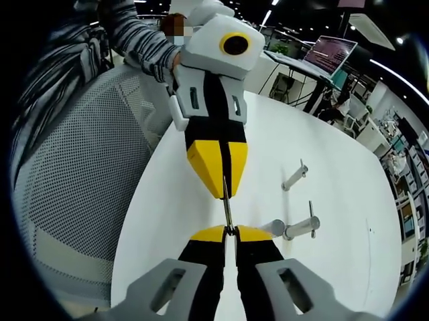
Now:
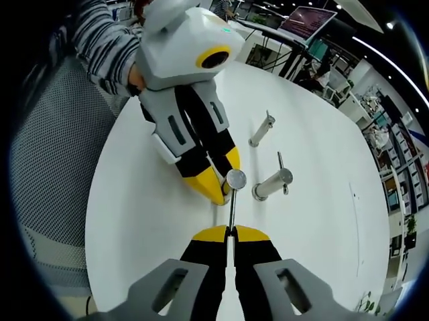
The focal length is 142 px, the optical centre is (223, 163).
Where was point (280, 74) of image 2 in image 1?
[305, 109]
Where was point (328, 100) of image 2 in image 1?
[349, 130]
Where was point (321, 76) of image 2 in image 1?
[341, 104]
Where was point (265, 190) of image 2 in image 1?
[294, 233]
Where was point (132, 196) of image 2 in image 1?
[173, 231]
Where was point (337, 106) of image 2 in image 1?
[357, 135]
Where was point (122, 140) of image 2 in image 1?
[162, 174]
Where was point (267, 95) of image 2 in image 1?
[297, 136]
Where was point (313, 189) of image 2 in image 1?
[333, 228]
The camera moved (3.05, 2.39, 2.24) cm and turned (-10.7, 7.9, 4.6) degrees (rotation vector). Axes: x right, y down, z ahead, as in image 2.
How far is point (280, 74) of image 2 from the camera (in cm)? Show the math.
Match in image 1: (305, 109)
Lens distortion: too large to triangulate
Estimated depth ≈ 62.7 cm
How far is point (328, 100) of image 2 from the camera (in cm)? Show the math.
Match in image 1: (349, 130)
Lens distortion: too large to triangulate
Estimated depth ≈ 176.5 cm
